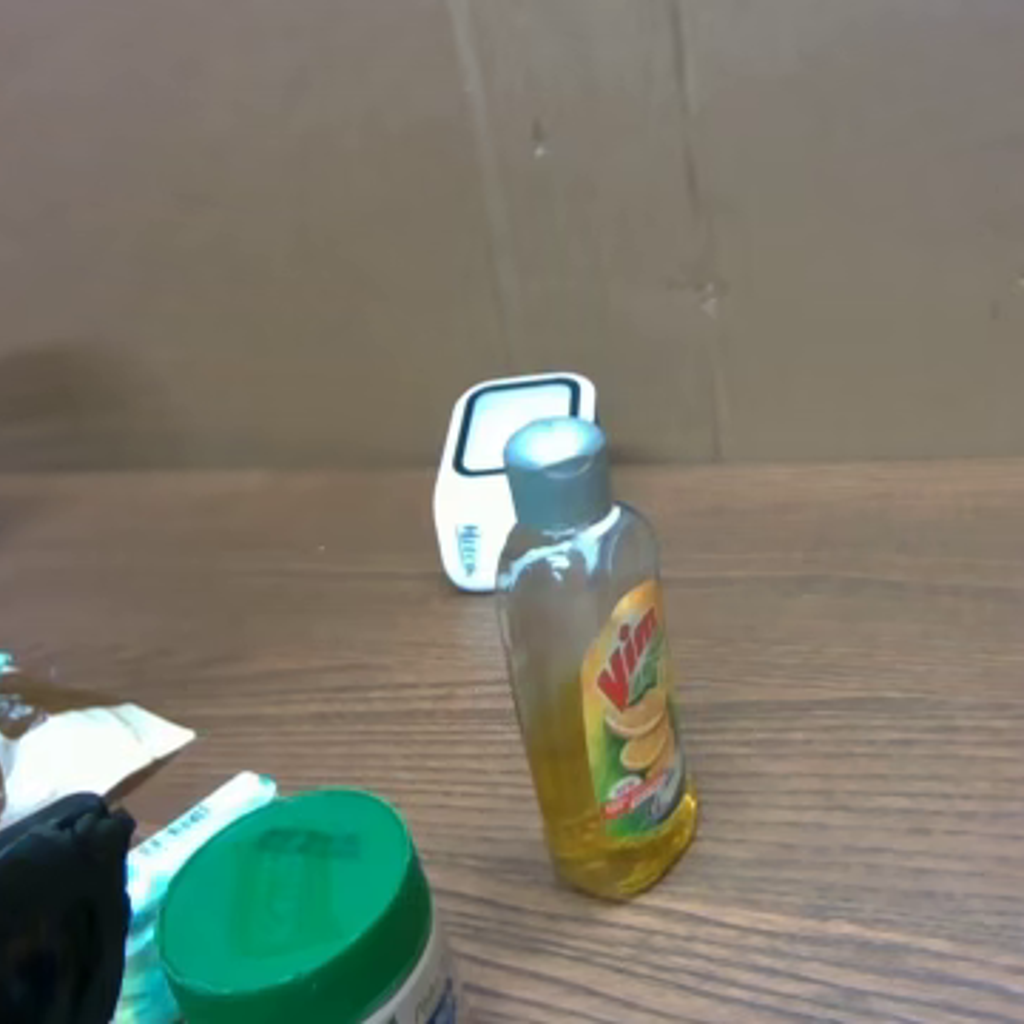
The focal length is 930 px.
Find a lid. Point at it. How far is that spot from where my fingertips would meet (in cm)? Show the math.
Where the fingertips would meet: pixel (613, 846), depth ≈ 9.5 cm
Lid: pixel (297, 905), depth ≈ 22.9 cm
Ahead = object depth − fingertip depth = 22.9 − 9.5 = 13.4 cm
Right of the fingertips ≈ -7.9 cm
Down from the fingertips ≈ 6.5 cm
Straight-line distance = √(ahead² + right² + down²) = √(13.4² + (-7.9)² + 6.5²) = 16.9 cm
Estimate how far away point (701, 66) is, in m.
0.543
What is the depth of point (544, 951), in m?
0.305
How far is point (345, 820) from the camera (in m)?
0.253
